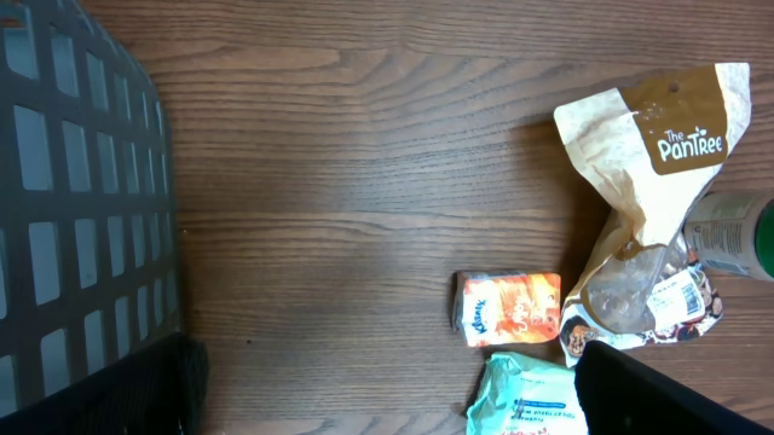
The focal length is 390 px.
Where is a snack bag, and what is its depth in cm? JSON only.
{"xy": [506, 302], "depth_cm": 29.0}
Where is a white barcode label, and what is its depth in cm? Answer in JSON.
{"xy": [675, 303], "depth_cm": 30.3}
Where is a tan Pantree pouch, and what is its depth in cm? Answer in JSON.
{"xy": [651, 133], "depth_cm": 24.7}
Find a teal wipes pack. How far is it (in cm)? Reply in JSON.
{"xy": [525, 405], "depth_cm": 29.4}
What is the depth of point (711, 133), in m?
0.26
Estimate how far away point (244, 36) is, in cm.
28.8
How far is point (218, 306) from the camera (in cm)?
29.4
